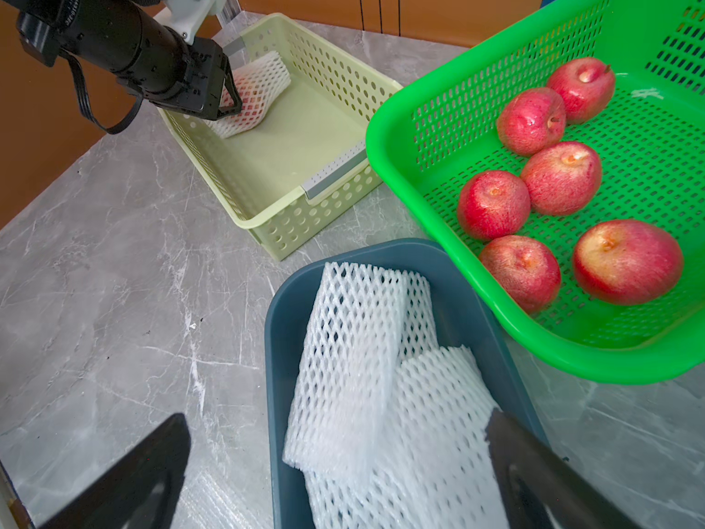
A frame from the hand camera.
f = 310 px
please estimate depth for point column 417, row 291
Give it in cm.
26.3 cm
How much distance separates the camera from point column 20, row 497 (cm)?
27.8 cm
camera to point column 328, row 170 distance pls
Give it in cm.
27.8 cm
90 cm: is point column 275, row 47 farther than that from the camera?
No
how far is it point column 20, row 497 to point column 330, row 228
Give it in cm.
37.7 cm
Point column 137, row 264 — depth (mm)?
376 mm
